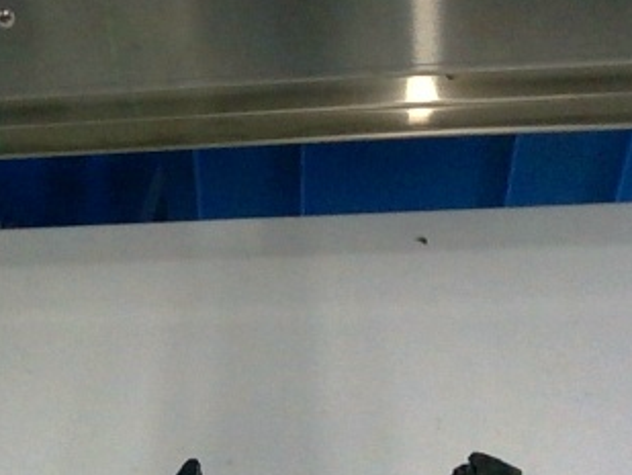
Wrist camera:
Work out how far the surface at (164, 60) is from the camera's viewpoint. 0.381 m, roughly.
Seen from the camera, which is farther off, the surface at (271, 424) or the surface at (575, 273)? That's the surface at (575, 273).
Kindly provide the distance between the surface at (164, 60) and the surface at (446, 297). Just about 0.189 m.
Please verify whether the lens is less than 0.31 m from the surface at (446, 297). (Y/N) N
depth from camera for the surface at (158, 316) The depth is 0.436 m.
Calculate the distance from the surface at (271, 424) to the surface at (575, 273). I'd say 0.188 m.
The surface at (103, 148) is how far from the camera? It's 0.409 m away.
